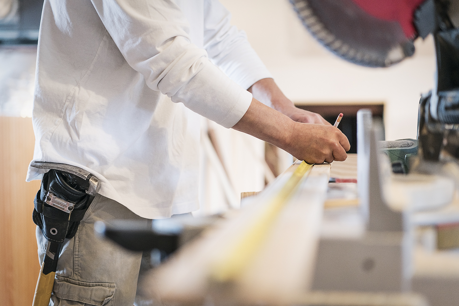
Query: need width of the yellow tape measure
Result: 25 mm
